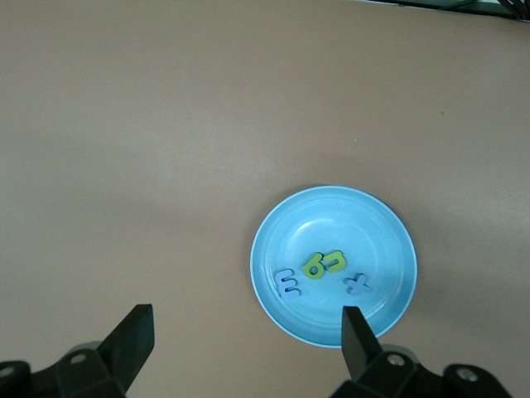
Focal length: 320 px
The small letters located at <323, 263> sit forty-one centimetres from the camera.
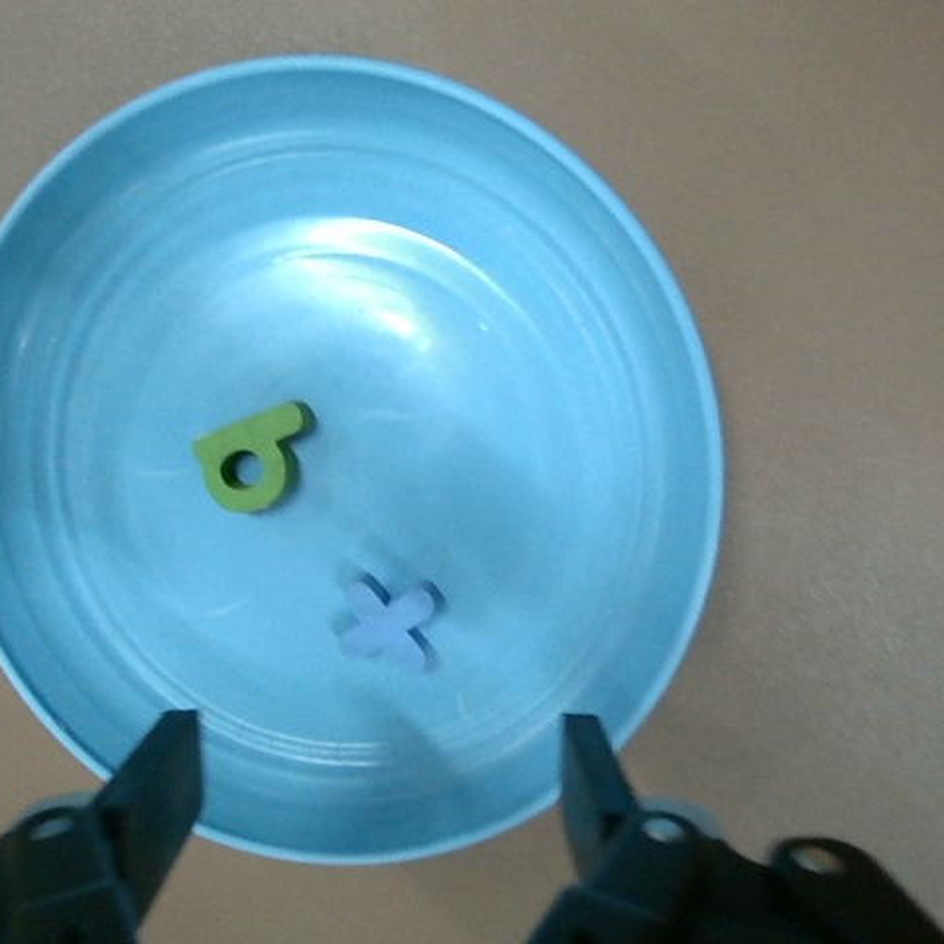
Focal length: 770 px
The blue plate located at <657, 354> sits eighteen centimetres from the camera.
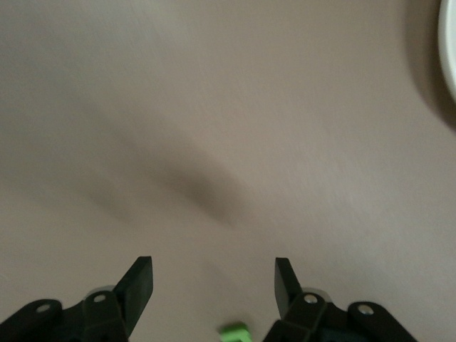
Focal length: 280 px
The small green letter sits twenty-three centimetres from the camera.
